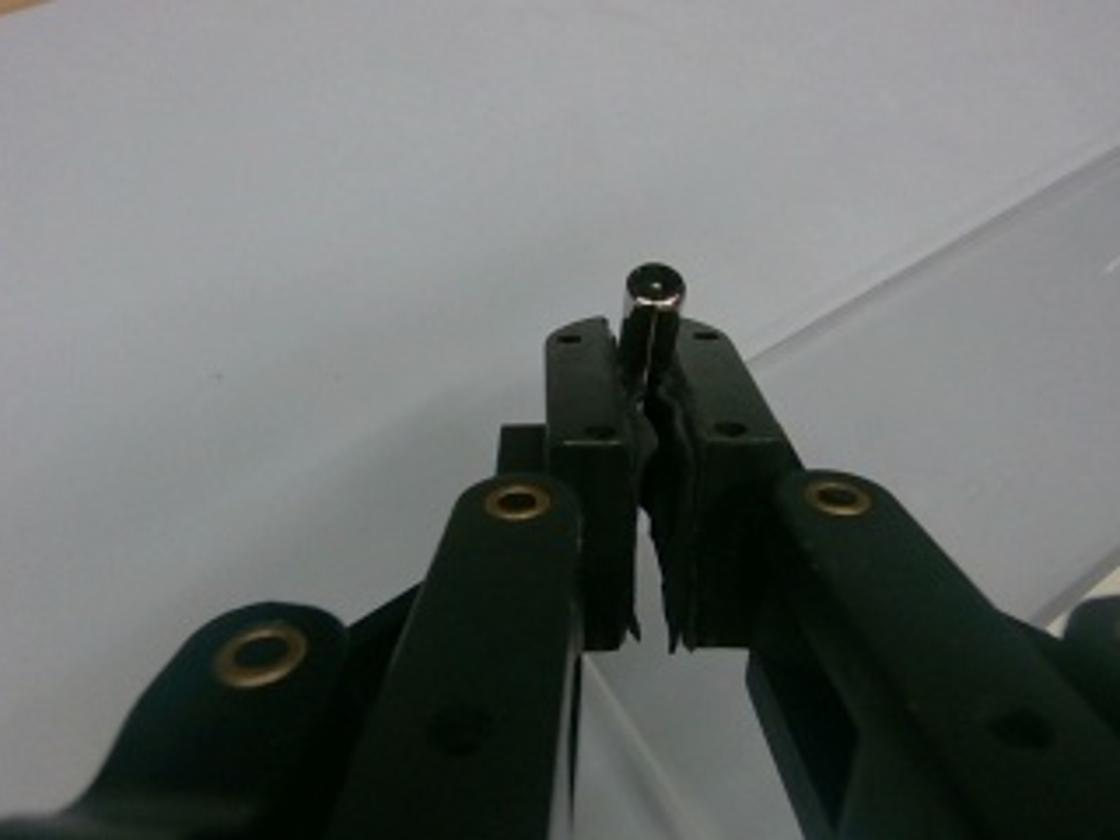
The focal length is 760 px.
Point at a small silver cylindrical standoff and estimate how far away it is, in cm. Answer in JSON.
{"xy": [656, 285], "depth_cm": 9.4}
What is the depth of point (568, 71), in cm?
18.3
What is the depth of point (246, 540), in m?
0.13
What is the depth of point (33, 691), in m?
0.12
